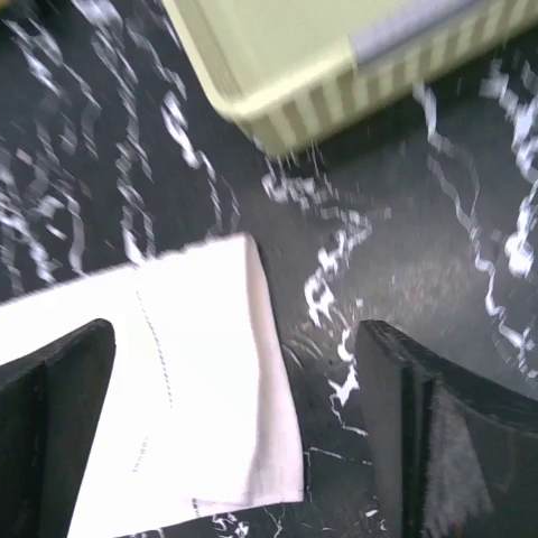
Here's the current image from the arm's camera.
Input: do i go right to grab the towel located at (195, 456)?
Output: Nope
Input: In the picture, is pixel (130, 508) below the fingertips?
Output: Yep.
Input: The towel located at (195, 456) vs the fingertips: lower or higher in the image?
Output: In the image, the towel located at (195, 456) appears lower than the fingertips.
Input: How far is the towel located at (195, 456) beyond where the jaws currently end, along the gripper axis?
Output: I'd say 1.6cm.
